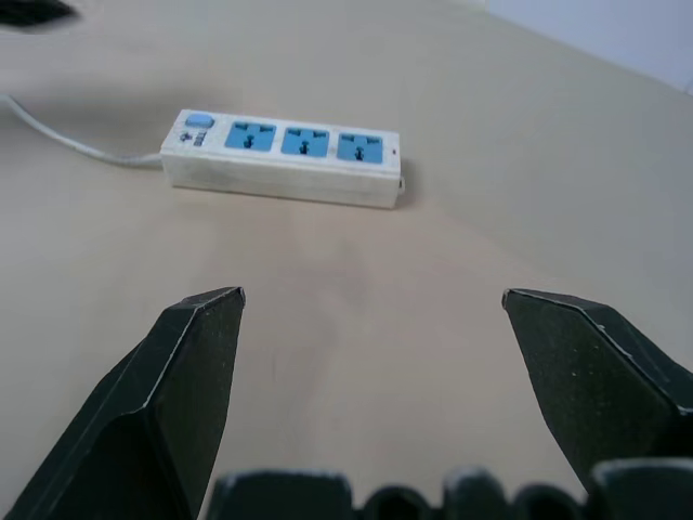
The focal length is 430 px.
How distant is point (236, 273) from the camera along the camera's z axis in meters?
0.282

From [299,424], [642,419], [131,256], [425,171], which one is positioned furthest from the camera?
[425,171]

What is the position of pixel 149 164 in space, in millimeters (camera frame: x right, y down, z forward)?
(-151, -75, 339)

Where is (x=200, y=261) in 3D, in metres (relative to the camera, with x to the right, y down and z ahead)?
(-0.093, 0.002, 0.285)

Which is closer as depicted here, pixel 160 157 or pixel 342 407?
pixel 342 407

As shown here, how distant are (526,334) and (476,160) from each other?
323mm

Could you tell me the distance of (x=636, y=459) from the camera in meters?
0.063

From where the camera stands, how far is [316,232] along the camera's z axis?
1.031 ft

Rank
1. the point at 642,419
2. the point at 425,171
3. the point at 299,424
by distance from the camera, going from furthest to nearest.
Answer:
the point at 425,171 > the point at 299,424 > the point at 642,419

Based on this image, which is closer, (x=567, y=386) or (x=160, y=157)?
(x=567, y=386)

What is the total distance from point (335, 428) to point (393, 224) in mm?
161

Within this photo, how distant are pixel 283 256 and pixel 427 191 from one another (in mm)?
137

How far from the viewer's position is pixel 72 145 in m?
0.338

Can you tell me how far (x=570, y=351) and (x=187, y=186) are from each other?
304mm

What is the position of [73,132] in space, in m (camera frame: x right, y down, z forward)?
(-0.221, -0.104, 0.351)

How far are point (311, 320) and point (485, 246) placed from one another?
14.6 centimetres

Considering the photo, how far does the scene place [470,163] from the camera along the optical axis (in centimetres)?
38.4

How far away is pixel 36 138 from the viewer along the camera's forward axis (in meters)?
0.342

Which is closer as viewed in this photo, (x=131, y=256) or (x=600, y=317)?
(x=600, y=317)

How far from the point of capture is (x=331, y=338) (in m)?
0.258

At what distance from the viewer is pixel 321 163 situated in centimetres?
31.4

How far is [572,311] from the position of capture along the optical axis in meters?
0.076

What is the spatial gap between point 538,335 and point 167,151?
290 mm
